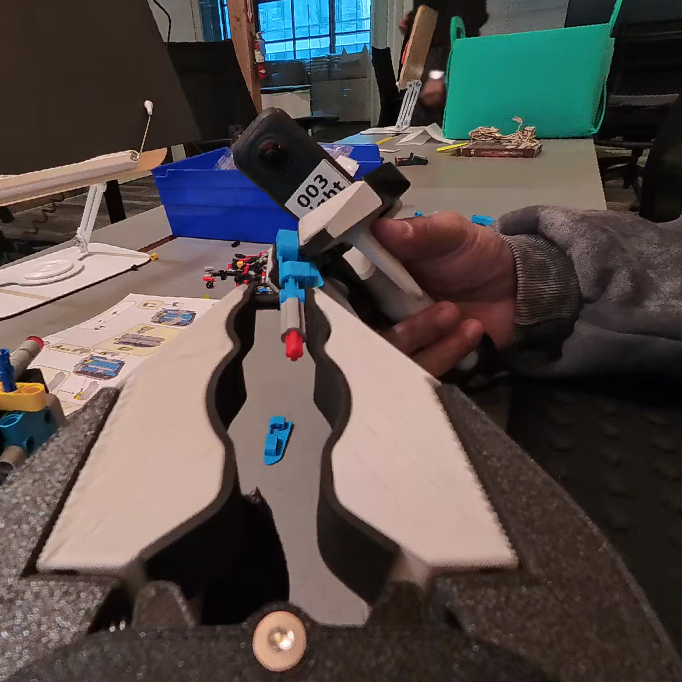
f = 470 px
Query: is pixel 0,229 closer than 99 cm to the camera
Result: no
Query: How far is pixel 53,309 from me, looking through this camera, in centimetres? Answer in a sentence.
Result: The distance between the lens and pixel 53,309 is 48.2 cm.
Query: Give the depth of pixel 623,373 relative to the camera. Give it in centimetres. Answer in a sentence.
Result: The range from the camera to pixel 623,373 is 31.7 cm.
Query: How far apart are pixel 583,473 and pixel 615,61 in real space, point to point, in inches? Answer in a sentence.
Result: As the crow flies, pixel 583,473 to pixel 615,61 is 135.6 in.
